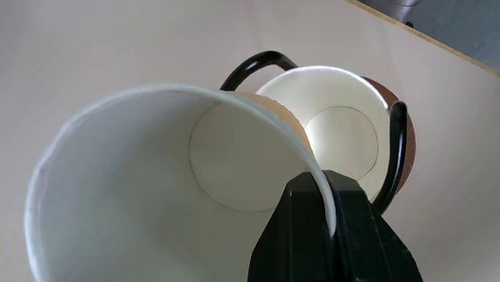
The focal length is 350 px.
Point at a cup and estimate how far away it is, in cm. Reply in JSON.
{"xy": [156, 215], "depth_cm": 11.3}
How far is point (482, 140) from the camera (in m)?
0.236
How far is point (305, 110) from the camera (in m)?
0.246
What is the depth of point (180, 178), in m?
0.133
